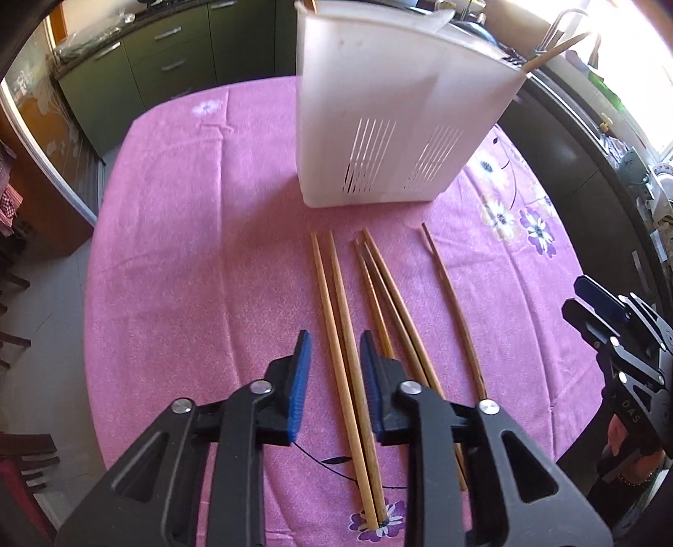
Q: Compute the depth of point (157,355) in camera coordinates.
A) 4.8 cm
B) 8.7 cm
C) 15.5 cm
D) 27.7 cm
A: C
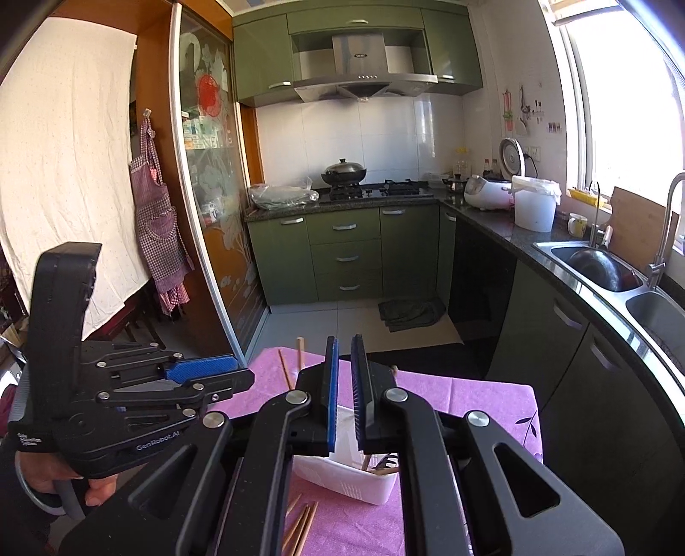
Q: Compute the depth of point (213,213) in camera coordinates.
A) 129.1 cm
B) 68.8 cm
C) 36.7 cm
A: A
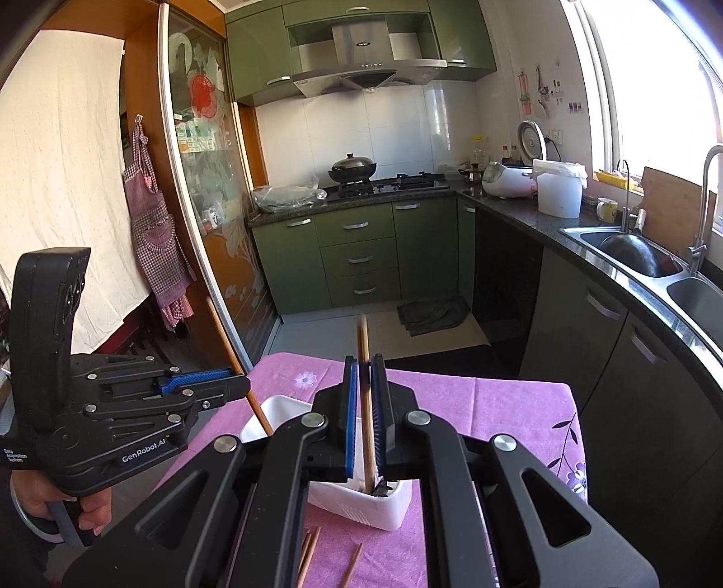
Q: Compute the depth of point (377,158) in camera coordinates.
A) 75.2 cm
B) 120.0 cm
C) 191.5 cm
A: C
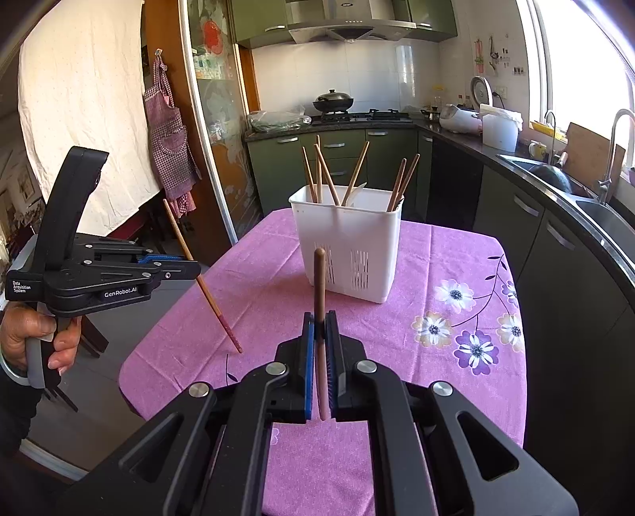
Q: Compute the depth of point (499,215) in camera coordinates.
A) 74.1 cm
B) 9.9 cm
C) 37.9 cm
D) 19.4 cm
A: A
